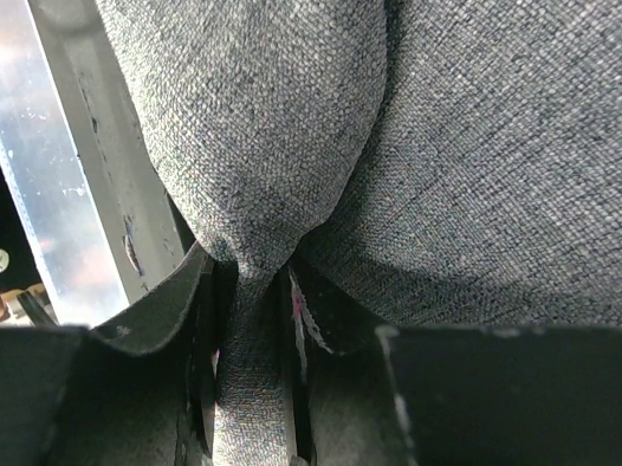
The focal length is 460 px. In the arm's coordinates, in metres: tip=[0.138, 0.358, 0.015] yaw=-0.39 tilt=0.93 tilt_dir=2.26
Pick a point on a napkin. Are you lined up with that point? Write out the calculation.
Napkin: pixel (471, 76)
Where the gripper would land, going straight down: (272, 236)
Offset right in the image ≈ 0.056 m
Offset up in the image ≈ 0.065 m
Image right, in the arm's axes = (cos(yaw), sin(yaw)) = (cos(-0.39), sin(-0.39)) = (0.925, -0.380)
Image up, in the arm's axes = (-sin(yaw), cos(yaw)) = (0.380, 0.925)
Move = offset right × image right + offset up × image up = 0.056 × (0.925, -0.380) + 0.065 × (0.380, 0.925) = (0.077, 0.039) m
Target = tip + move = (0.138, 0.358) + (0.077, 0.039) = (0.215, 0.397) m
Distance to move = √(0.077² + 0.039²) = 0.086 m
Lined up (within 0.02 m)? 0.086 ≥ 0.02, so no
